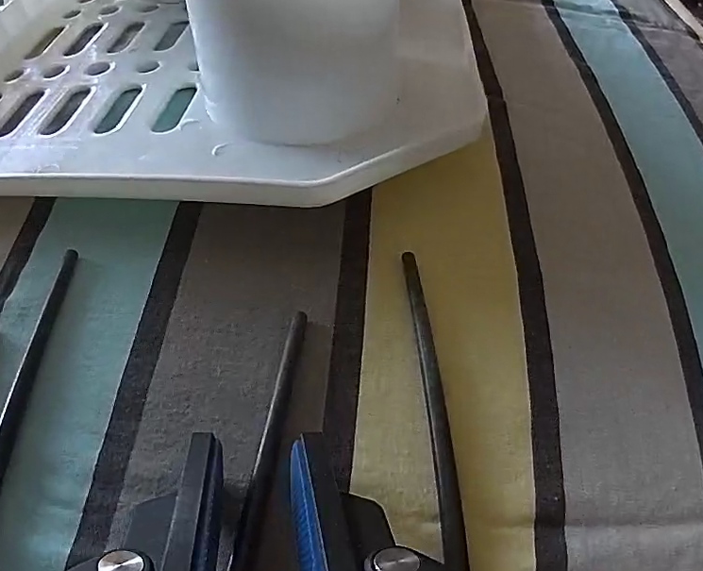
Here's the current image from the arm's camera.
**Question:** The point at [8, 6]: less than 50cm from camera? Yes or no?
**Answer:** Yes

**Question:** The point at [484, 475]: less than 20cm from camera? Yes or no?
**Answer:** Yes

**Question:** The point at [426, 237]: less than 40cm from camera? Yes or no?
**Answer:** Yes

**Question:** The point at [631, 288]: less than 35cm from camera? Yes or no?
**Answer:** Yes

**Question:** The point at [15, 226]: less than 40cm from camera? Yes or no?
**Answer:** Yes

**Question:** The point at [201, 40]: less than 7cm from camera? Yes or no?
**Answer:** No

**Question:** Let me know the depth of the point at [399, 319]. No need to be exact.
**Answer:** 15cm

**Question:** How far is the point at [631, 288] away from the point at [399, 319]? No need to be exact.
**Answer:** 8cm

